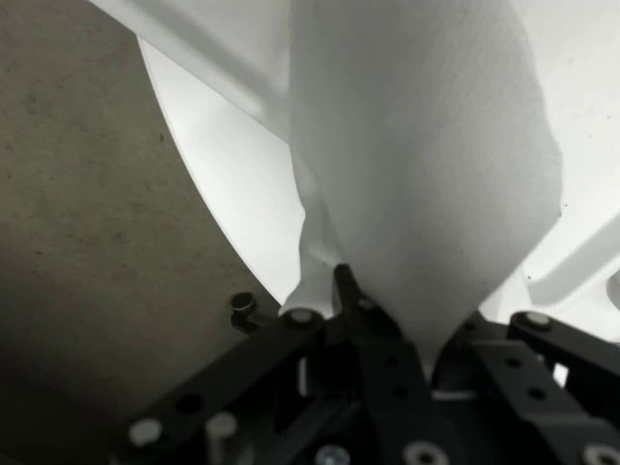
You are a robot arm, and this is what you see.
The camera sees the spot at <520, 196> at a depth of 12 cm.
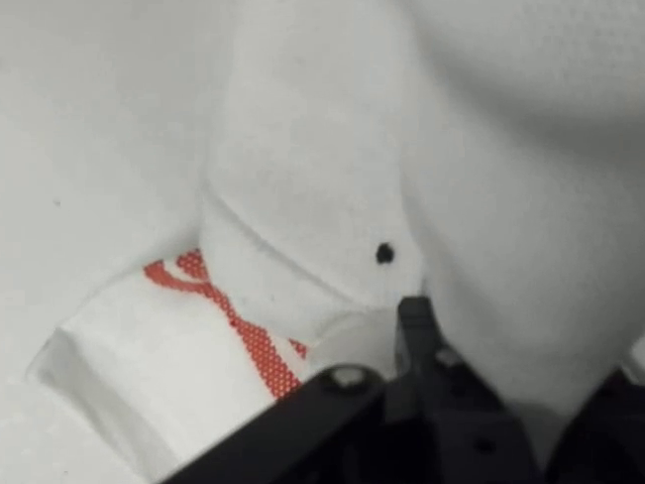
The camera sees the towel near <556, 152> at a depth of 12 cm.
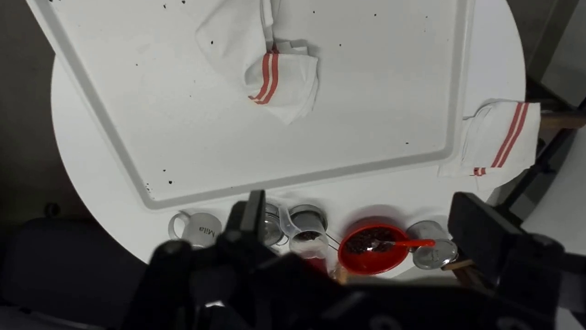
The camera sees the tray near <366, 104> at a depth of 62 cm.
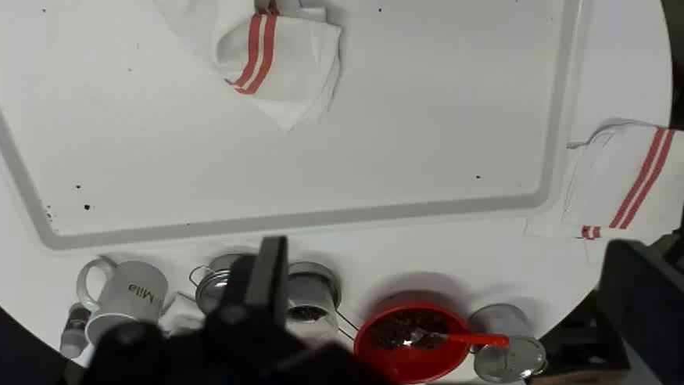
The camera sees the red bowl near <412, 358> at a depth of 83 cm.
